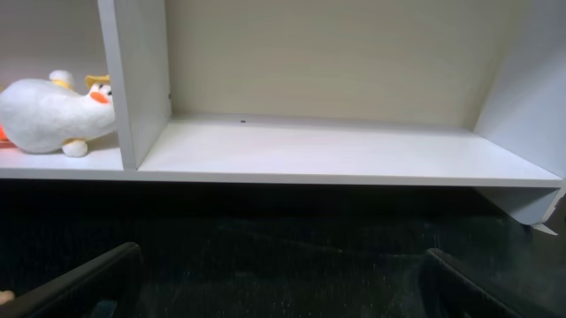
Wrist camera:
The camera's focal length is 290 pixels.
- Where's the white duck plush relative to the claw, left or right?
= left
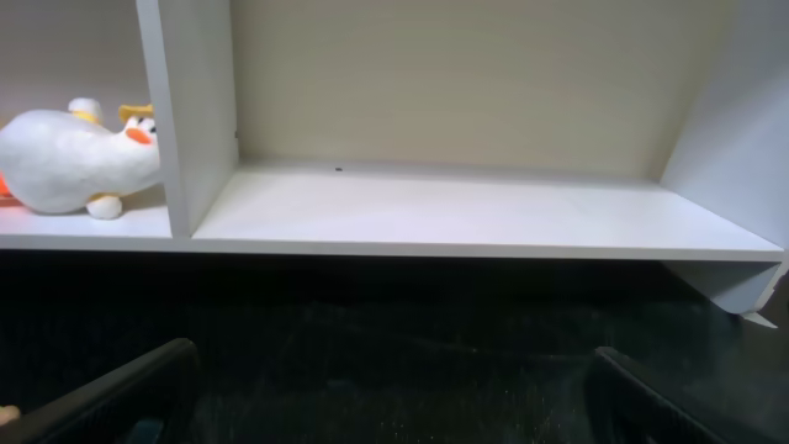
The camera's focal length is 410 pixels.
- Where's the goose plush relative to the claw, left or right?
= left
